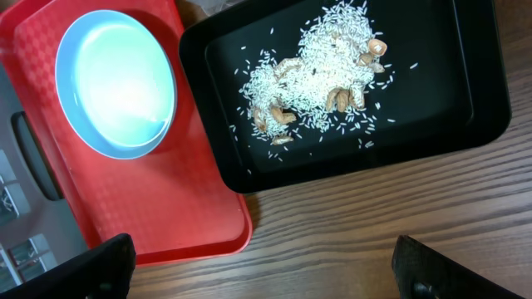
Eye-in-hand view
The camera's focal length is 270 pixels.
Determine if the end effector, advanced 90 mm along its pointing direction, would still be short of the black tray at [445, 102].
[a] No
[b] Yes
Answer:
b
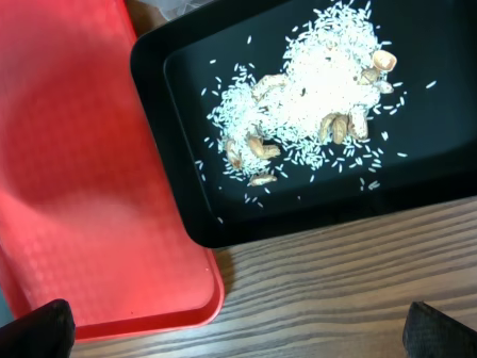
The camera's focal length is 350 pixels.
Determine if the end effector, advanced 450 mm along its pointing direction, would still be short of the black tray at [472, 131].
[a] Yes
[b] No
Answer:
b
